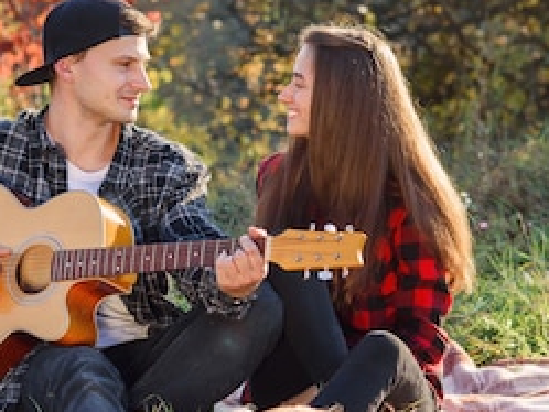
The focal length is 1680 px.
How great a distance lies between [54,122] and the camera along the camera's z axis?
466 centimetres

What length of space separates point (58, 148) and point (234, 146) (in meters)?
5.34

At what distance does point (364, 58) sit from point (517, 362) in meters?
1.27

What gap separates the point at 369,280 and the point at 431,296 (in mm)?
175

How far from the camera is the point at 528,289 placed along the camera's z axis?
20.0 ft

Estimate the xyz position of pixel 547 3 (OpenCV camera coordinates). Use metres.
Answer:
(1.47, -1.09, 9.26)

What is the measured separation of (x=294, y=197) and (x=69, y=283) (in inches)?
29.8

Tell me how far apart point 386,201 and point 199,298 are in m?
0.72

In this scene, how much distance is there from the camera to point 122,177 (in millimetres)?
4604

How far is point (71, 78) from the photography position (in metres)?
4.60

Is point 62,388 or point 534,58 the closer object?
point 62,388

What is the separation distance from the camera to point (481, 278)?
6362mm

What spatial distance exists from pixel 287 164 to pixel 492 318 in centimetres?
132

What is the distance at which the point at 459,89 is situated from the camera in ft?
30.5

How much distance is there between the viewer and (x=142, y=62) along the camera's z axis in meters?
4.62

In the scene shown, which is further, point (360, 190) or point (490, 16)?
point (490, 16)

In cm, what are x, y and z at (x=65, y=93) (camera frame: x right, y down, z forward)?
(-58, -31, 463)

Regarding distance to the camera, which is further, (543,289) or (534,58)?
(534,58)

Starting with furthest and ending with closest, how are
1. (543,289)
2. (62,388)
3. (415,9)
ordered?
(415,9), (543,289), (62,388)

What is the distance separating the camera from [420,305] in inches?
179

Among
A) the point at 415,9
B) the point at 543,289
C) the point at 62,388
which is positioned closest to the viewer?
the point at 62,388

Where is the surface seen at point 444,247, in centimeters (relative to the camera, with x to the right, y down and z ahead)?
(45, 11, 452)

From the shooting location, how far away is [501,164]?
7531 millimetres
